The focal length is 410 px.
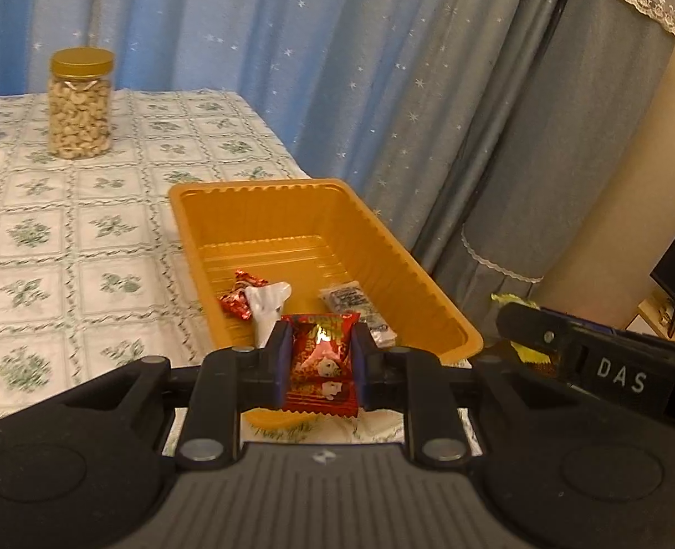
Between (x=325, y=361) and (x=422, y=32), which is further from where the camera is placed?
(x=422, y=32)

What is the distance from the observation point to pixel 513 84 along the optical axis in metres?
1.130

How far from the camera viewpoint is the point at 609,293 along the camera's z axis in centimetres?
133.1

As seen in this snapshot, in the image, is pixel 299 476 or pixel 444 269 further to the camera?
pixel 444 269

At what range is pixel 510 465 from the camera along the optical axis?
5.7cm

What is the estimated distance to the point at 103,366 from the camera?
29.3cm

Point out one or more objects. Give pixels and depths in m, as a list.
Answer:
- table (30, 263): 0.333 m
- red packet (321, 364): 0.139 m

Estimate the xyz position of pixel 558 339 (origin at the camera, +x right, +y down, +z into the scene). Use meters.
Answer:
(0.090, 0.028, 0.151)

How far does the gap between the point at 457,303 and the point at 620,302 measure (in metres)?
0.653

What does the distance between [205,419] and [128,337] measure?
29.6 centimetres

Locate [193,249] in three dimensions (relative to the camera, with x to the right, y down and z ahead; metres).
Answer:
(-0.122, -0.019, 0.336)

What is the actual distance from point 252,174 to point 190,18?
16.96 inches

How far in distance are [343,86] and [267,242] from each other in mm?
648

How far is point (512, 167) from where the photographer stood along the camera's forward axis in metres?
1.188

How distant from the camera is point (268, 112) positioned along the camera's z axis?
0.991 meters

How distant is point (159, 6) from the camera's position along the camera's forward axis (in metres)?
0.667

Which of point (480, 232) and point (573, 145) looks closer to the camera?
point (573, 145)

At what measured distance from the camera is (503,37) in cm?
104.7
